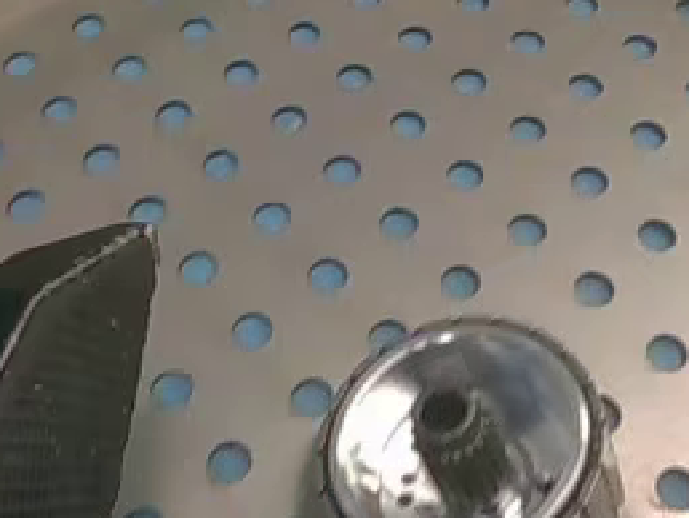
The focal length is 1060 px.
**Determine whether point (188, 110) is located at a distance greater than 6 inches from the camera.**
Yes

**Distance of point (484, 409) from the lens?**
5.0 inches

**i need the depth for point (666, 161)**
7.3 inches

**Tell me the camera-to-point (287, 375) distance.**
6.7 inches

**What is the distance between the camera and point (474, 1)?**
8.3 inches

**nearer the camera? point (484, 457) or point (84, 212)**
Point (484, 457)

